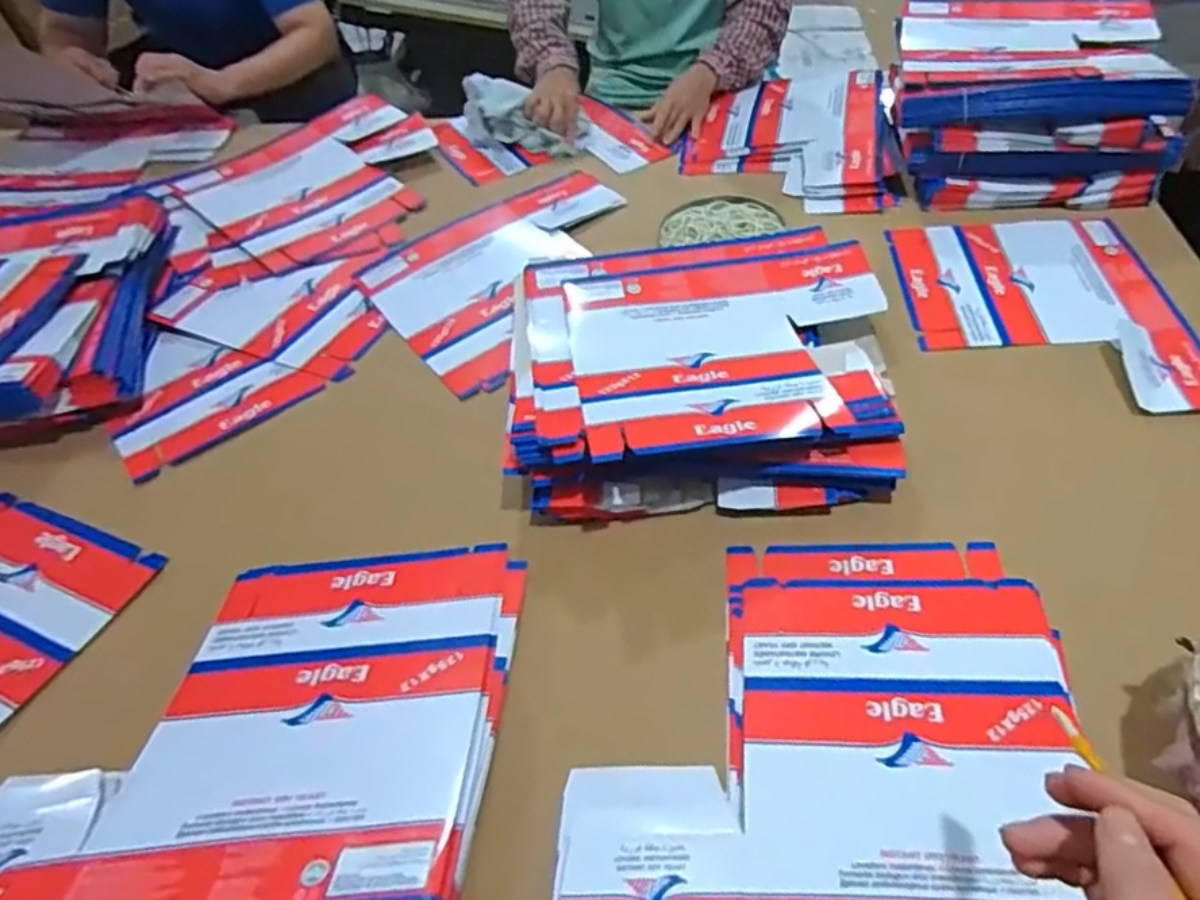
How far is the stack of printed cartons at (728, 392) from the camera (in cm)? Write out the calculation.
Endpoints: (508, 387), (893, 387)
Actual size ≈ 39.8 cm
Size in the image = 893 − 508 = 385 px
Focal length ≈ 760 px
Depth = focal length × actual size ÷ size in the image = 760 × 39.8 ÷ 385 = 78.6 cm
